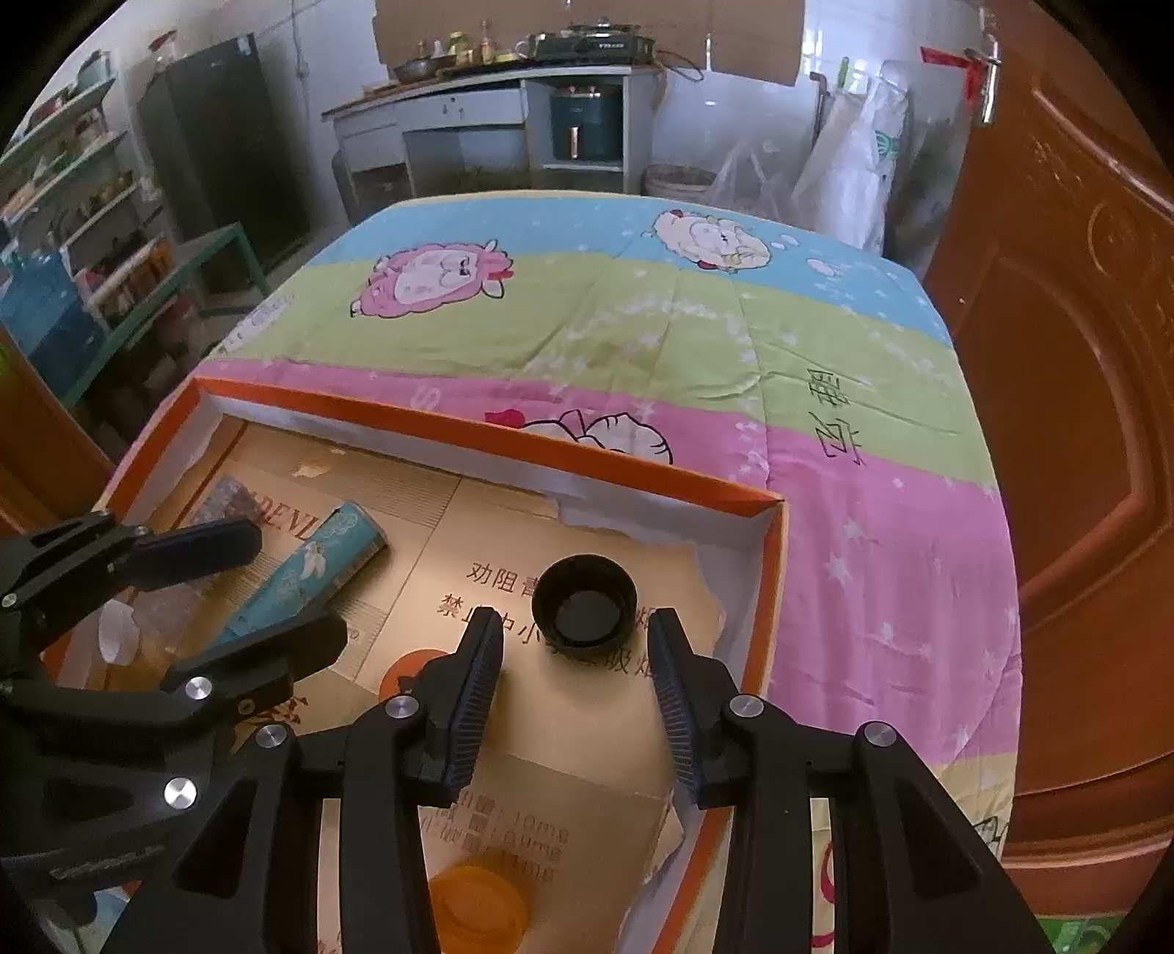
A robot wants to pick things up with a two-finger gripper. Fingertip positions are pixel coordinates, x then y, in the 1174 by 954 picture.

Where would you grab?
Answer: [[500, 621], [668, 596]]

